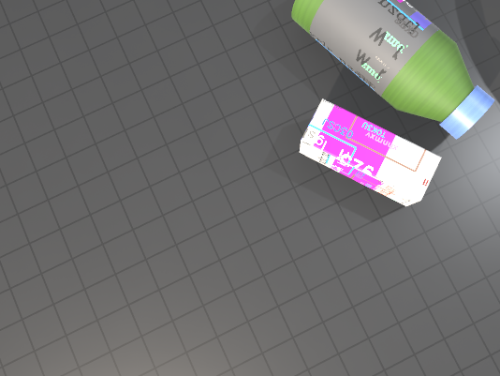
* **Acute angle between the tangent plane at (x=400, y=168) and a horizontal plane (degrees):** 0 deg
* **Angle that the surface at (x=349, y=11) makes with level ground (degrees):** 26 deg
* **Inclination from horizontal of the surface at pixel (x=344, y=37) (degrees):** 56 deg
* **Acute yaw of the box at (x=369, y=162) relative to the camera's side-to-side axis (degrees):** 28 deg
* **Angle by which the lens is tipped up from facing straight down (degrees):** 10 deg
